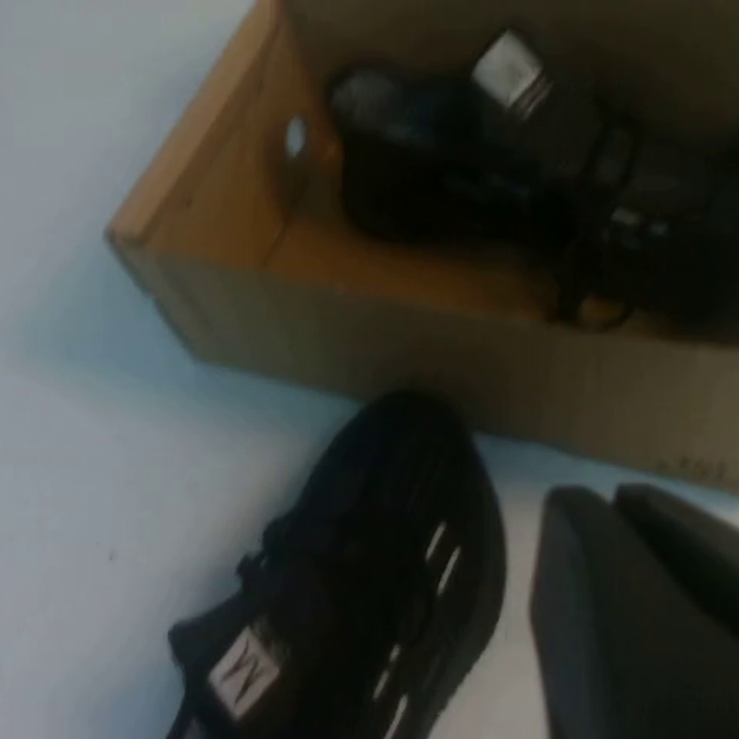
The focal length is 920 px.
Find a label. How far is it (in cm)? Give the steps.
Location: (248, 668)
Edge pixels: (219, 697), (267, 649)
Apparent size = √((267 − 219)² + (697 − 649)²) = 68 px
Real size ≈ 2.7 cm
Depth = focal length × real size / apparent size = 920 × 2.7 / 68 = 36.5 cm
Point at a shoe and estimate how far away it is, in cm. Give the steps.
Location: (361, 616)
Edge pixels: (265, 534), (451, 693)
Apparent size = √((451 − 265)² + (693 − 534)²) = 245 px
Real size ≈ 10.9 cm
Depth = focal length × real size / apparent size = 920 × 10.9 / 245 = 40.9 cm
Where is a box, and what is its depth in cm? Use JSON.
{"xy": [231, 230], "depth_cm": 54.2}
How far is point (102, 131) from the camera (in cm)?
72.4
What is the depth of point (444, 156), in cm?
49.1
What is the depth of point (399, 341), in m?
0.42
